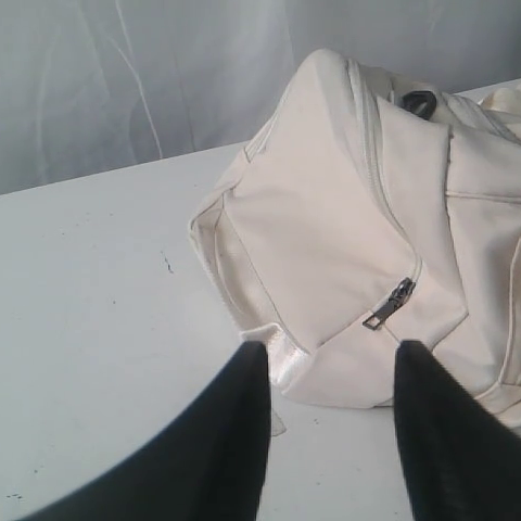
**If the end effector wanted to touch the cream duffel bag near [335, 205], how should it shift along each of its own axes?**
right: 7 millimeters, down: 28 millimeters and forward: 218 millimeters

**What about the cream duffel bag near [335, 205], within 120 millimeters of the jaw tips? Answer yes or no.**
no

